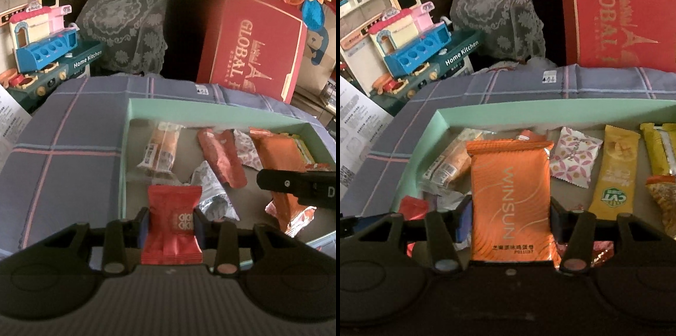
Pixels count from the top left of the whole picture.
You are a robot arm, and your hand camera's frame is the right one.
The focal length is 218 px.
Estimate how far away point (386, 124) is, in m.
0.554
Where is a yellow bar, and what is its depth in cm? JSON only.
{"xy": [616, 172], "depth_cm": 23.6}
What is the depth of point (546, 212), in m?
0.123
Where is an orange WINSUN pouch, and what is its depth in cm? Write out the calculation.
Pixel: (512, 198)
Edges: (472, 201), (550, 198)
Apparent size = √((550 - 472)² + (201 - 198)²) = 78 px
Real size ≈ 4.7 cm
Distance from the camera = focal length · real size / apparent size = 218 · 4.7 / 78 = 13.1 cm
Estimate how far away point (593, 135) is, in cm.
29.5
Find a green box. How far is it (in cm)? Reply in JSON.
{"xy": [563, 107], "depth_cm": 28.6}
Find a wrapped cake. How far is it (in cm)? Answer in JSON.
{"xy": [449, 166], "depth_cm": 27.3}
